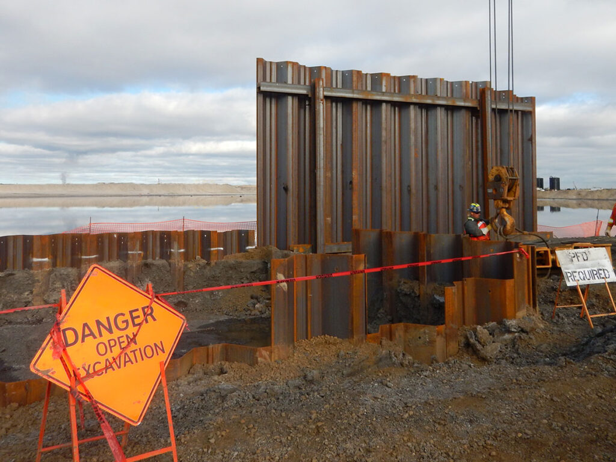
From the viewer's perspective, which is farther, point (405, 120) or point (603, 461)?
point (405, 120)

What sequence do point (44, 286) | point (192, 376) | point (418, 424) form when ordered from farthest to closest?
1. point (44, 286)
2. point (192, 376)
3. point (418, 424)

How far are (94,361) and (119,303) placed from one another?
1.50 feet

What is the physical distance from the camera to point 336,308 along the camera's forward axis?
23.1ft

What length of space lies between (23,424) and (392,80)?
32.9 feet

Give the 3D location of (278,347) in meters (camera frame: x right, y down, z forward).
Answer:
(-0.39, 1.52, 6.71)

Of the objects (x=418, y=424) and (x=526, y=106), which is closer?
(x=418, y=424)

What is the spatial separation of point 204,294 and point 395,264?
423 centimetres

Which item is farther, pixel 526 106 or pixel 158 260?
pixel 526 106

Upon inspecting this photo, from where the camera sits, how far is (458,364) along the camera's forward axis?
253 inches

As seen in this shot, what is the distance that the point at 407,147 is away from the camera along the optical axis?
12.2 meters

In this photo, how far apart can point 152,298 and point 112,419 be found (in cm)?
181

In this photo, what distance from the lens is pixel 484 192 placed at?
12.8m

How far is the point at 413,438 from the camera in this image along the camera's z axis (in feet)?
14.1

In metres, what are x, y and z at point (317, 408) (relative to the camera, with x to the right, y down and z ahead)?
(0.09, 1.73, 5.00)

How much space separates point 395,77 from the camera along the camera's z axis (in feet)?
39.6

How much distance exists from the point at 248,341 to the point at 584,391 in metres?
5.28

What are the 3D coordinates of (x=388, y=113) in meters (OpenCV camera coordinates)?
(1.87, -2.73, 11.96)

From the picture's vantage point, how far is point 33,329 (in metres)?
9.31

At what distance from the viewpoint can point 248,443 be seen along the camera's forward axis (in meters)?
4.30

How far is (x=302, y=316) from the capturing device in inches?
275

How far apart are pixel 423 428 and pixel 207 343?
5024mm

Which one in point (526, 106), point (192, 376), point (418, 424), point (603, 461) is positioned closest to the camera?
point (603, 461)
